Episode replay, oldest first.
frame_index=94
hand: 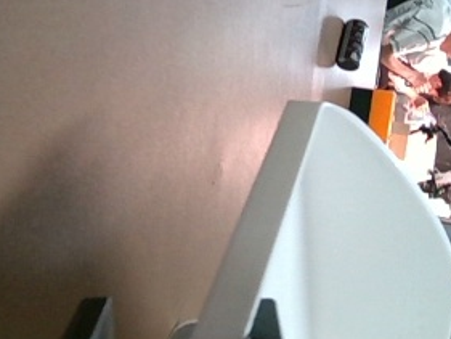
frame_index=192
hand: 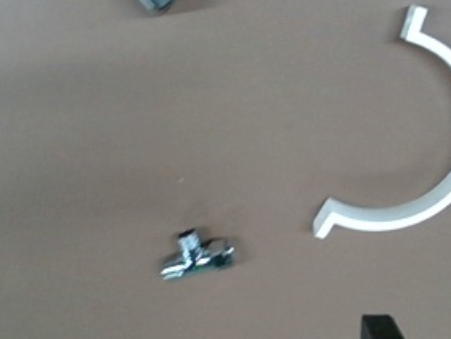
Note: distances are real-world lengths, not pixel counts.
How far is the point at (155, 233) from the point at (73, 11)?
194 mm
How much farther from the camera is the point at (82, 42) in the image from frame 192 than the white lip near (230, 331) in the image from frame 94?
339 mm
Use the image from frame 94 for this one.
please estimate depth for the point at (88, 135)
223 mm
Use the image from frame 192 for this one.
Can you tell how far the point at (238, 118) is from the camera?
496 mm
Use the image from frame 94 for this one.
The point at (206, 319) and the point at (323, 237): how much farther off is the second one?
97 mm
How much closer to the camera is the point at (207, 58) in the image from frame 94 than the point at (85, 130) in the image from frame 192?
180 mm
